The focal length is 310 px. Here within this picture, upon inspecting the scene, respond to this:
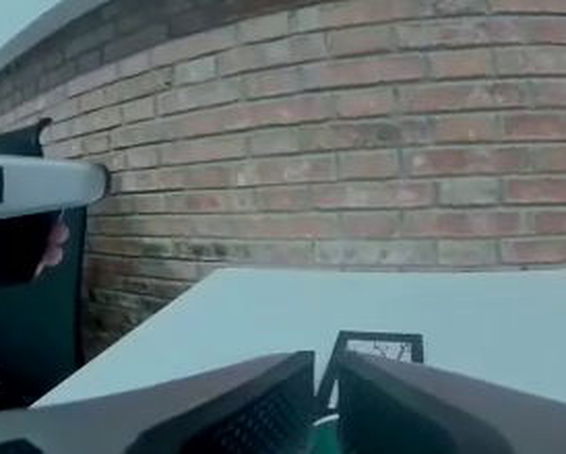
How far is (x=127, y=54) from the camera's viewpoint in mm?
680

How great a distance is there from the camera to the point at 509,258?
501mm

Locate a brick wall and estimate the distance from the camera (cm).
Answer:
[486,170], 47.7 cm

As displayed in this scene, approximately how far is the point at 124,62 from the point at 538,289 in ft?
3.301

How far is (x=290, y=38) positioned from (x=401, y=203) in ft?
1.245

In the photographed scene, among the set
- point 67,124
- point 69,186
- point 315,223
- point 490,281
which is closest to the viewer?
point 69,186

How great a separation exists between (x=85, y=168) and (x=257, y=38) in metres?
0.523

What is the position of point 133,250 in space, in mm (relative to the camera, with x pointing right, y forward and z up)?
(-409, 832, -67)

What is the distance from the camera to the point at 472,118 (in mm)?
462

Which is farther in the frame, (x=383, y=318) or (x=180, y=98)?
(x=180, y=98)

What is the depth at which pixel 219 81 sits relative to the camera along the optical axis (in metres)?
0.612

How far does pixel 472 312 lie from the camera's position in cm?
41.4

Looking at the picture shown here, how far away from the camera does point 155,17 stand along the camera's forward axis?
0.626 m

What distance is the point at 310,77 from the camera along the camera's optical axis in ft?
1.785

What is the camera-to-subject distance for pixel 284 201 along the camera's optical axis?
0.631m

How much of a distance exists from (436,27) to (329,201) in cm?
37.5

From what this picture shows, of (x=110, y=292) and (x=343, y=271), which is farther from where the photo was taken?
(x=110, y=292)

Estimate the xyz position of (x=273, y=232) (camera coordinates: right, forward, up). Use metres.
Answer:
(-0.020, 0.658, -0.011)
